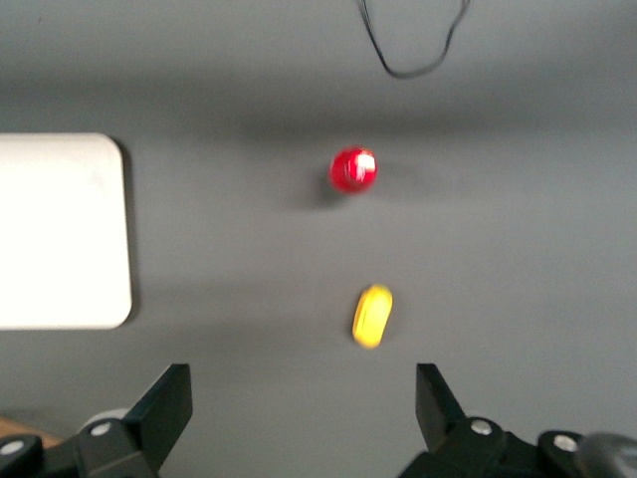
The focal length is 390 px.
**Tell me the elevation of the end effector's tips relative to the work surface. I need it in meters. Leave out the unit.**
0.387

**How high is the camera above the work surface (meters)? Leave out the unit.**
0.535

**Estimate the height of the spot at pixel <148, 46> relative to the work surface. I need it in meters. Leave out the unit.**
0.000

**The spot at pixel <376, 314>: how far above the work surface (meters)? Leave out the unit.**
0.038

